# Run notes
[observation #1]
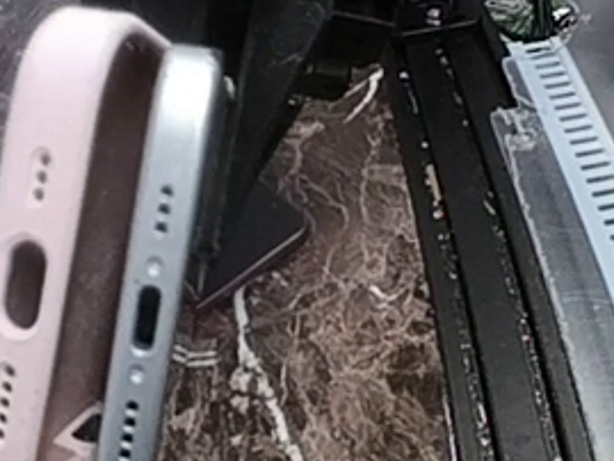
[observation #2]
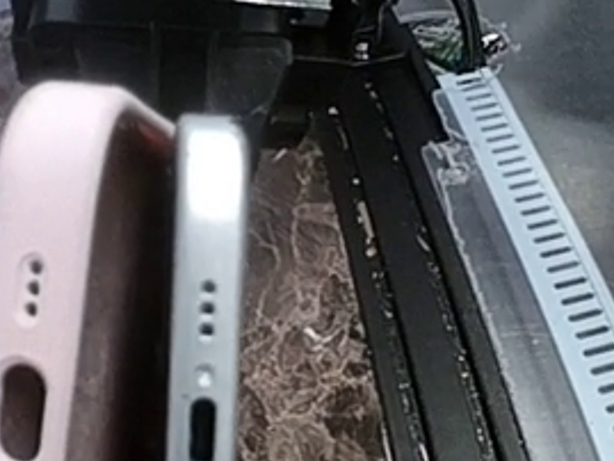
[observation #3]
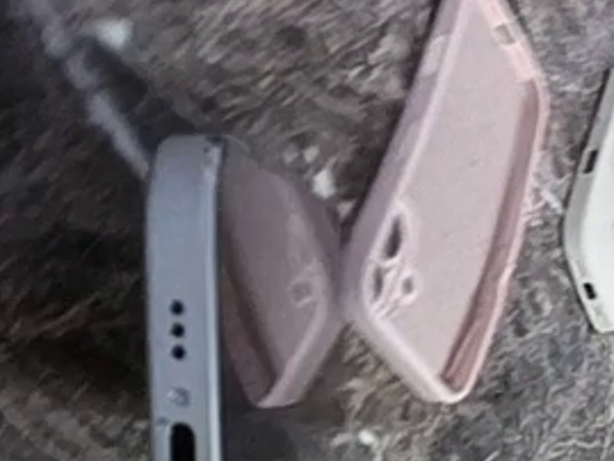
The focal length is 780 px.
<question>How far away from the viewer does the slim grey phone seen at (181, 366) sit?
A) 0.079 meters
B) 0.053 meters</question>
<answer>A)</answer>
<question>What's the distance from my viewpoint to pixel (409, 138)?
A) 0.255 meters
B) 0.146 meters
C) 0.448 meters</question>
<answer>A)</answer>
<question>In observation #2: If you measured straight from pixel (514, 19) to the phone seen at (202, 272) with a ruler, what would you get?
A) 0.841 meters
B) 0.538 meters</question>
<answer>B)</answer>
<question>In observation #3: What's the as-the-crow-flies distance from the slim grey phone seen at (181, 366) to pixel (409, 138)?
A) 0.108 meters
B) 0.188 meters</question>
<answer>B)</answer>
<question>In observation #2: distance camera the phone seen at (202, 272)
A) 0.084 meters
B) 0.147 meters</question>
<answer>A)</answer>
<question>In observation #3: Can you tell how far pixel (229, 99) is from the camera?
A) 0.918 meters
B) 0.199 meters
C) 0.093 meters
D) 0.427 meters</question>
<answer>B)</answer>
